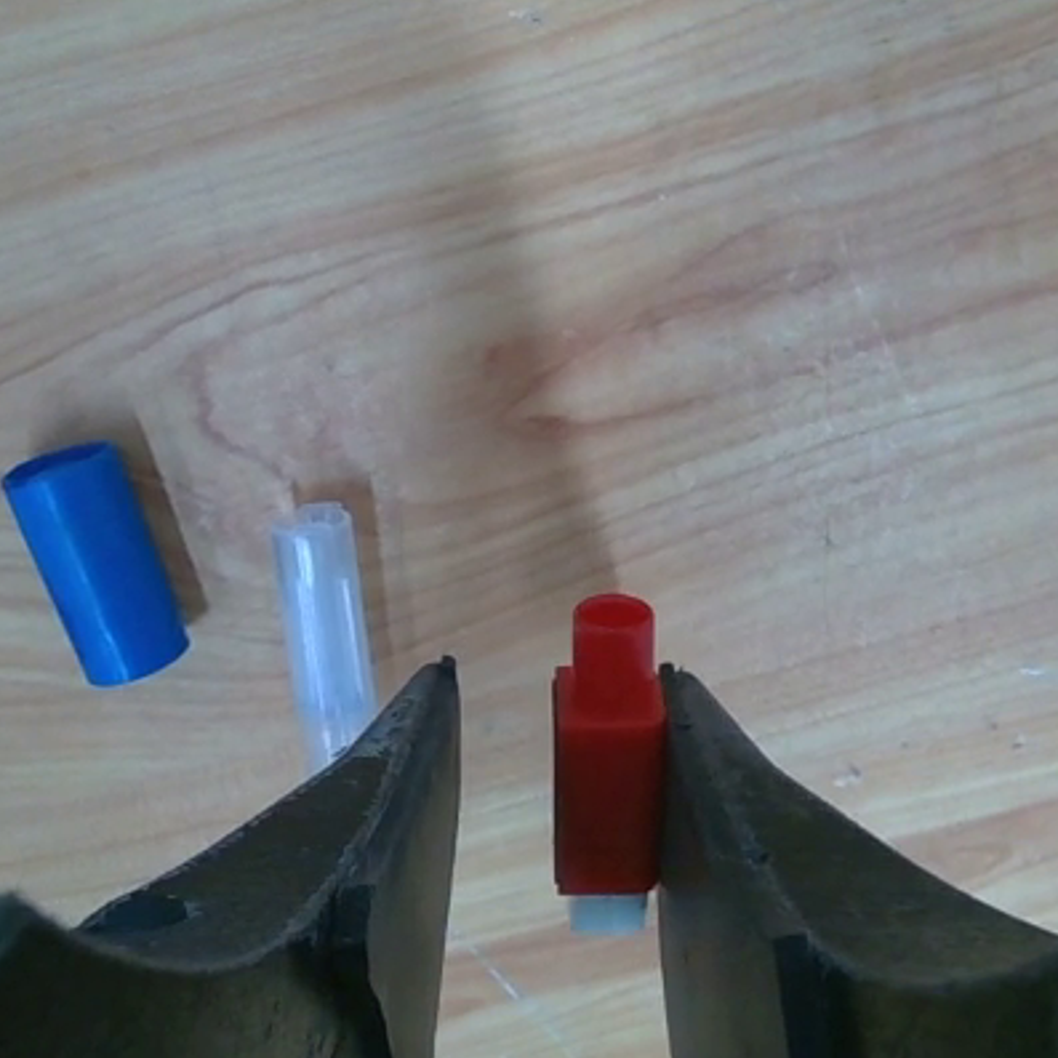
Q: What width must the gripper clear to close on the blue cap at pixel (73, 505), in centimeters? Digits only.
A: 1.4
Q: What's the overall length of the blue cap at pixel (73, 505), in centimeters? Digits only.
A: 3.2
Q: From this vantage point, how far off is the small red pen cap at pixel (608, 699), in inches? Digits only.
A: 5.0
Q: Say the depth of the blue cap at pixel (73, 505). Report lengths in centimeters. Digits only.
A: 14.9
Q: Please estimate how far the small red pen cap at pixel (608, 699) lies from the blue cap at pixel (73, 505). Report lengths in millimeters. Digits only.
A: 75
